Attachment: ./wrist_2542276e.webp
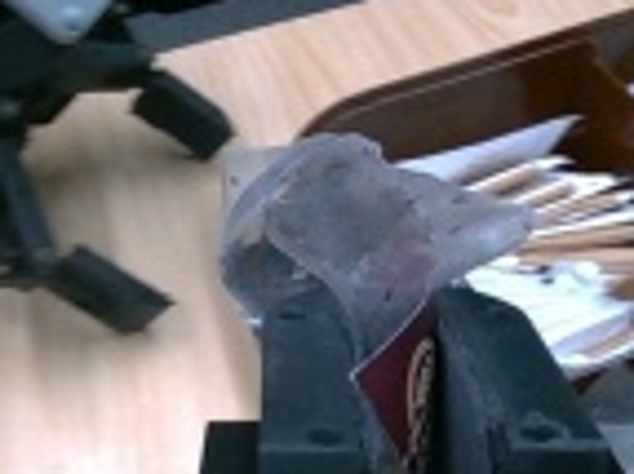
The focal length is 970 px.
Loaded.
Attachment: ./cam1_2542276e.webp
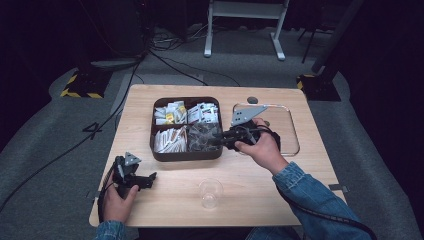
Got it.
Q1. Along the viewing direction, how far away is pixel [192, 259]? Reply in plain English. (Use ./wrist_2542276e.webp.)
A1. Somewhere near 37.2 cm.

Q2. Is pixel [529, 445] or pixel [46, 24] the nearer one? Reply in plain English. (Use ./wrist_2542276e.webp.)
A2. Pixel [529, 445], I think.

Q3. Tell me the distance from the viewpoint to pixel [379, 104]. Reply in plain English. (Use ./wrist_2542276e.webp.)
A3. Somewhere near 32.7 cm.

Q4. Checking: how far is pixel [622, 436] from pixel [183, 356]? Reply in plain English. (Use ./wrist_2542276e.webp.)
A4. I'd say 15.7 cm.

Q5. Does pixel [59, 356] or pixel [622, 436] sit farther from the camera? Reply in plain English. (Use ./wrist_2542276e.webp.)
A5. I think pixel [59, 356].

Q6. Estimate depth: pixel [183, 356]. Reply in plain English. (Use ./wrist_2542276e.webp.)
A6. The camera is 33.8 cm from pixel [183, 356].

